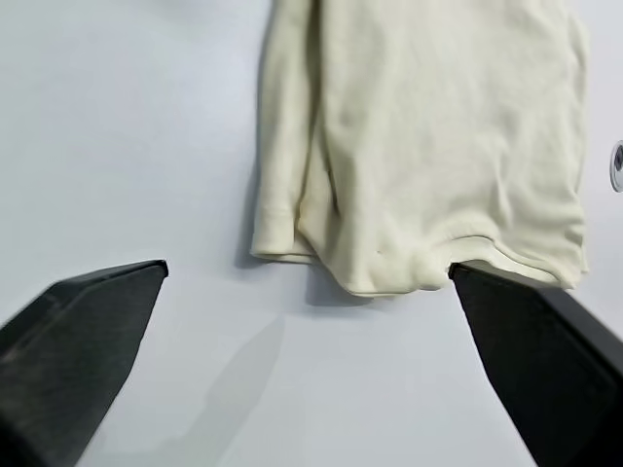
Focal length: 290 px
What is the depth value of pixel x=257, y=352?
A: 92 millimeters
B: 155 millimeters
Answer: B
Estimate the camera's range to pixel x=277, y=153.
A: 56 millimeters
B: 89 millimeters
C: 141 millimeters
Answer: C
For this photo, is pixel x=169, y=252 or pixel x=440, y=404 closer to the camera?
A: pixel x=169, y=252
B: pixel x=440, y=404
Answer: A
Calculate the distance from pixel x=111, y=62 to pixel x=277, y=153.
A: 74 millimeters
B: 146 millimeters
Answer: A
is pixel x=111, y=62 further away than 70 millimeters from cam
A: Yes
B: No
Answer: A
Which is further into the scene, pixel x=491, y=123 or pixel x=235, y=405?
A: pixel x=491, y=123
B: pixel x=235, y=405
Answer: A
